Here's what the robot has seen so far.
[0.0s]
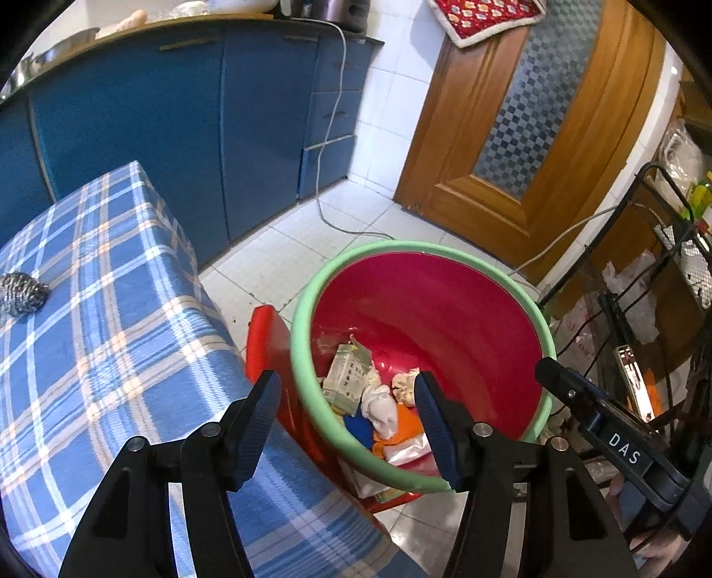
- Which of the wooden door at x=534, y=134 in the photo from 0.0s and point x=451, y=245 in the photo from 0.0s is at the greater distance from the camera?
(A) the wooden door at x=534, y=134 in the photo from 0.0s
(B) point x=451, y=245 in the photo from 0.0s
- B
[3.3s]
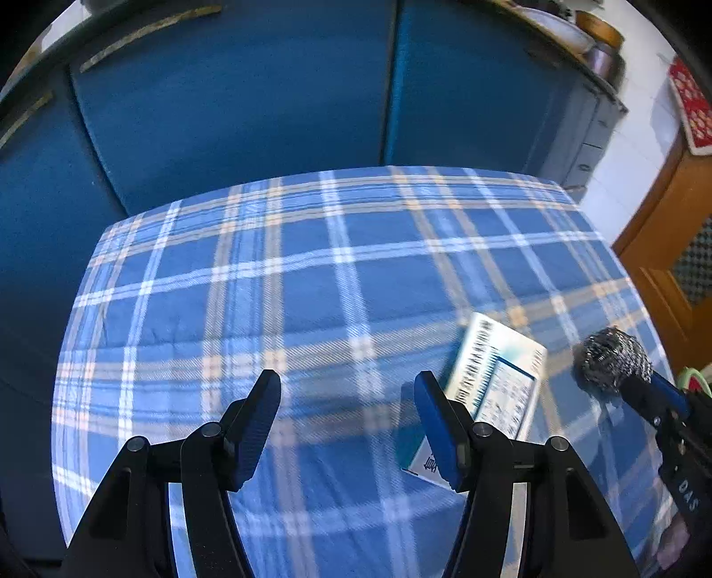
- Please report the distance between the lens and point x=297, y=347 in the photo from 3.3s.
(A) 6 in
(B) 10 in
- A
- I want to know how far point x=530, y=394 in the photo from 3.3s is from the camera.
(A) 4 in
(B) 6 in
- A
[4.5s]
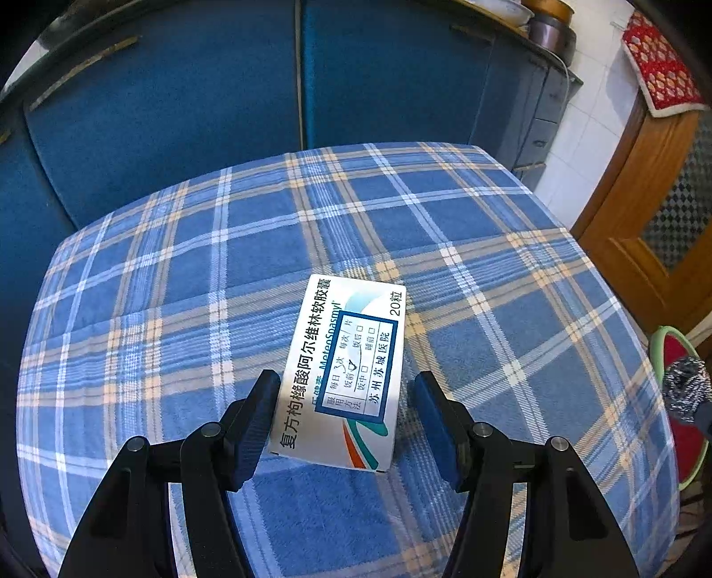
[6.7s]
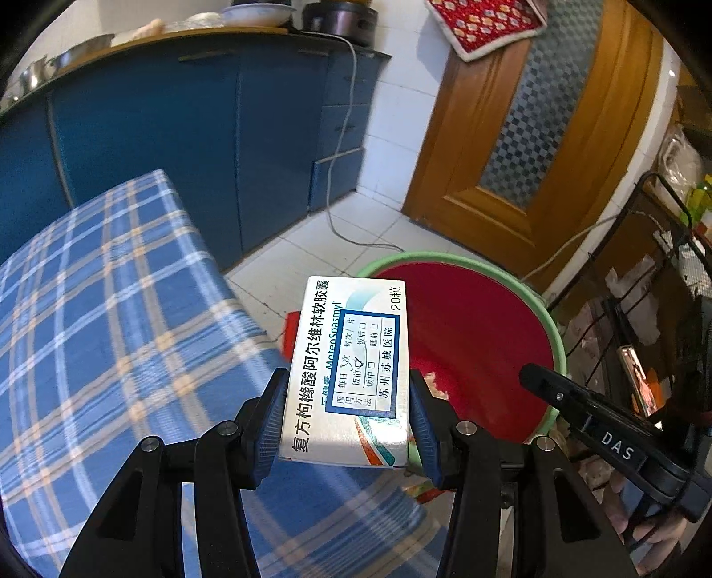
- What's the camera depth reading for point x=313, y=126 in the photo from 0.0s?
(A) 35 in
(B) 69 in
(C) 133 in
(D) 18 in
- A
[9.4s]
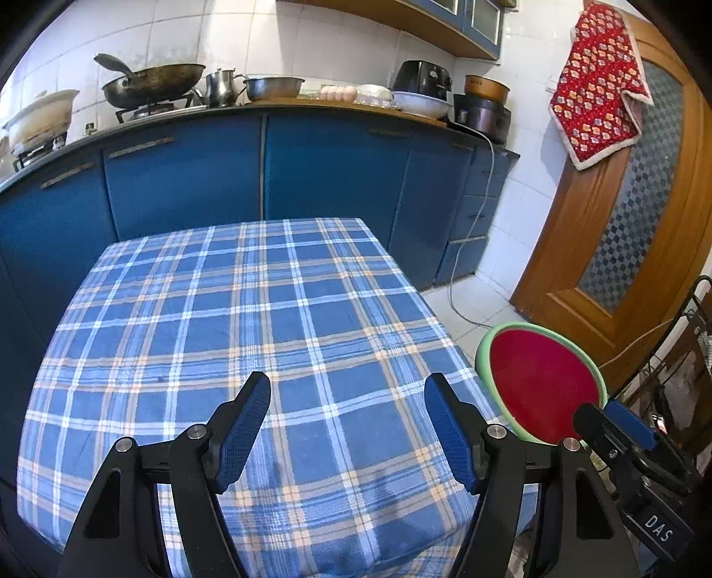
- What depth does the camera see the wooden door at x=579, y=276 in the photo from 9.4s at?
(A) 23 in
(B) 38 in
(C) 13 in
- B
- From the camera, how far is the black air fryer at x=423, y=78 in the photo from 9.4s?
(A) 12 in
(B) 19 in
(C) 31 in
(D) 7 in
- C
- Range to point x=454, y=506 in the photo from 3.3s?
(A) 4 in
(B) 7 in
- A
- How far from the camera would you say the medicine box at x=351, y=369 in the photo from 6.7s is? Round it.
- 4 in
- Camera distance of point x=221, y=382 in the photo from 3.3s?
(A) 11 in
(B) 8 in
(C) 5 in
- C
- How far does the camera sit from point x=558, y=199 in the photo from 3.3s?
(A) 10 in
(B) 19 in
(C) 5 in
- A
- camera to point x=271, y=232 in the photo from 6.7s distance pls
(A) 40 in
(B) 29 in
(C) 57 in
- A
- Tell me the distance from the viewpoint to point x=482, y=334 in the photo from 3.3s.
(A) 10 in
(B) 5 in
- B
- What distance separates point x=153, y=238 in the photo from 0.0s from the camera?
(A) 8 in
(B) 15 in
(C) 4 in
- A
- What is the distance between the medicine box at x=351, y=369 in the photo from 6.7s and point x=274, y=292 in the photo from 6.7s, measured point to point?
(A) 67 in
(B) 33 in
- B
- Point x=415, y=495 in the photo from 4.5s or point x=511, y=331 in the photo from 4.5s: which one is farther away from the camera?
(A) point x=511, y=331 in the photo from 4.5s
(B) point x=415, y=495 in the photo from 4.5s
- A
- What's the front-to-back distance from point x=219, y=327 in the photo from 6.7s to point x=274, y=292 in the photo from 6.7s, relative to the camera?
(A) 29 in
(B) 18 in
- A
